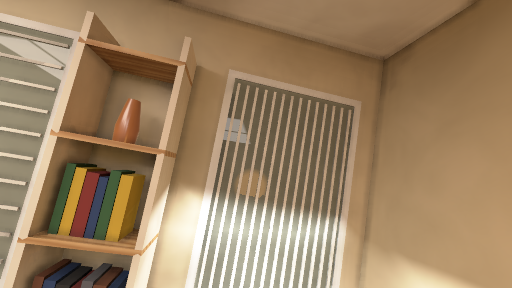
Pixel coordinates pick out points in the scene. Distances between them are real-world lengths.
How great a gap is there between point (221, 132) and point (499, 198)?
121.0 centimetres

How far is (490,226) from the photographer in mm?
801

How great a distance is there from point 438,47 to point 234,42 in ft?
3.628

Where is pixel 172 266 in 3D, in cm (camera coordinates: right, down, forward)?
(-45.0, 66.0, 121.5)

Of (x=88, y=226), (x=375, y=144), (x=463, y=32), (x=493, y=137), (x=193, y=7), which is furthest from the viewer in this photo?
(x=375, y=144)

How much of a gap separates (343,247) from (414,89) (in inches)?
39.60

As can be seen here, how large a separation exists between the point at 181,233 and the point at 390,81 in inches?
62.20

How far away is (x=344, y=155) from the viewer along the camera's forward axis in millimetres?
1435

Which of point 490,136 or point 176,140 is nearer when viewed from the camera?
point 490,136

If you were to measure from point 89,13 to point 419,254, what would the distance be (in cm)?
185.2

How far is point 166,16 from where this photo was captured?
1346 mm

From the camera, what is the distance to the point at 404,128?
1.272 metres

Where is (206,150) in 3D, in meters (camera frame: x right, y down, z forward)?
(-0.287, 0.038, 1.307)

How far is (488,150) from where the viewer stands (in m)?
0.853

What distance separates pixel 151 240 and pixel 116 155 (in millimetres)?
495

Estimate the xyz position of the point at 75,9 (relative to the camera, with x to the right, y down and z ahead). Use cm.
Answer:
(-101.1, -75.3, 126.3)

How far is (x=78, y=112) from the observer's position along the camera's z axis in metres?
1.038

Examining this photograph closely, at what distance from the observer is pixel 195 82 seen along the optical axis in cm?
133.6

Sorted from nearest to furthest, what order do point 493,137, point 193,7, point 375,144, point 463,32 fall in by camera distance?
point 493,137, point 463,32, point 193,7, point 375,144

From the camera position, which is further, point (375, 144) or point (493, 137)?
point (375, 144)

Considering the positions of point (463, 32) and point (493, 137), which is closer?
point (493, 137)

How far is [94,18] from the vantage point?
1.019 meters

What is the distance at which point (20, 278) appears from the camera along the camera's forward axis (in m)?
0.890
